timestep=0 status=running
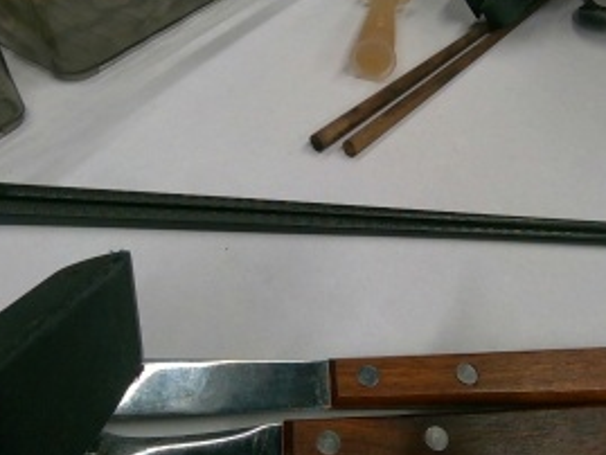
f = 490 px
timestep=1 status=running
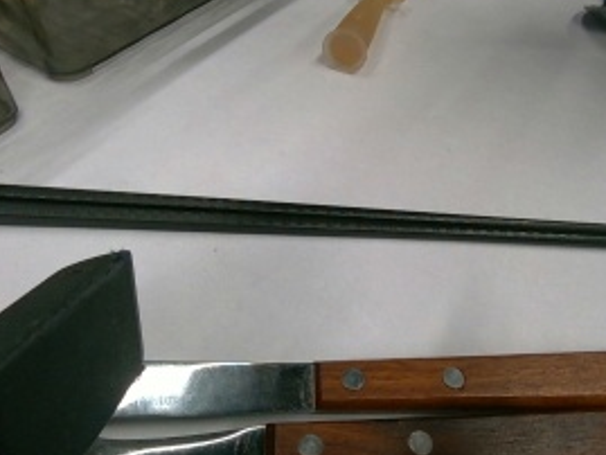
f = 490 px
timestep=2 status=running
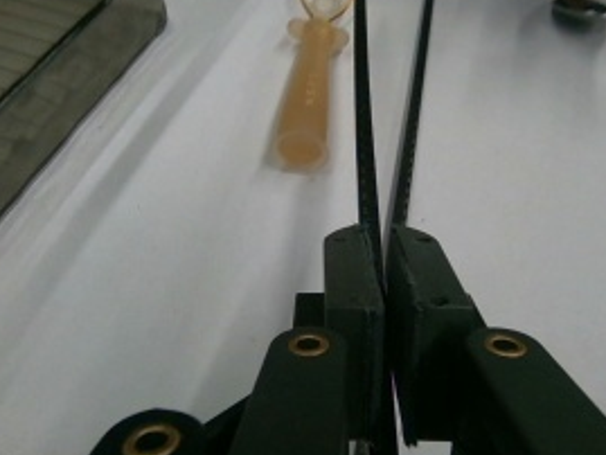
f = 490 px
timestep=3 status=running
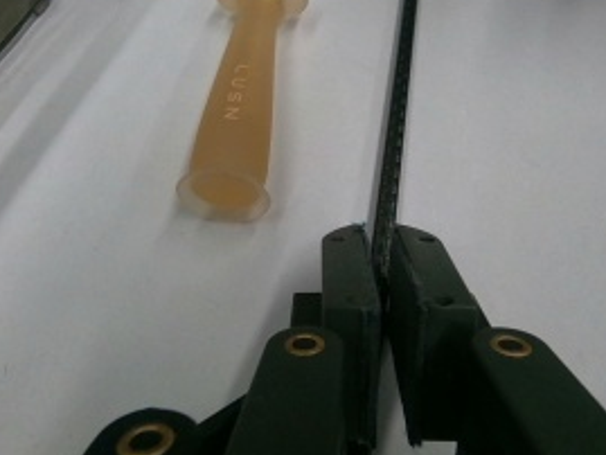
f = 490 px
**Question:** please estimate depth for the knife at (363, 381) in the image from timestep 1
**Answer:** ~12.4cm

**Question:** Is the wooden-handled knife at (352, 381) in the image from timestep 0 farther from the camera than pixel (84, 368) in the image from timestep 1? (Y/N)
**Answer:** Y

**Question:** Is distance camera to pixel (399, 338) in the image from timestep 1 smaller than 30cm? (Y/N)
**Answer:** Y

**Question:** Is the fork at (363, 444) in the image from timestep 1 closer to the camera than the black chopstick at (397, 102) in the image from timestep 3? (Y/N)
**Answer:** Y

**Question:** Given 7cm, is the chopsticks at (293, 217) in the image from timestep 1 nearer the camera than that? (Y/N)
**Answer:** N

